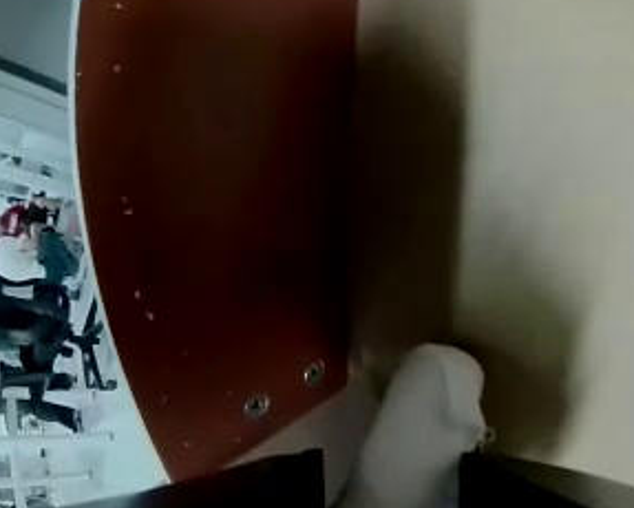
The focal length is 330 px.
how far away is the spot at pixel [140, 208] from the camera in this shot
[a] 2.4 cm [b] 1.2 cm [c] 4.9 cm [d] 10.1 cm
d
Say the depth of the spot at pixel [434, 142].
[a] 41.3 cm [b] 12.7 cm [c] 18.8 cm [d] 27.8 cm
b
Quick one: the spot at pixel [425, 197] or the spot at pixel [540, 277], which is farther out from the camera?
[a] the spot at pixel [425, 197] [b] the spot at pixel [540, 277]
a
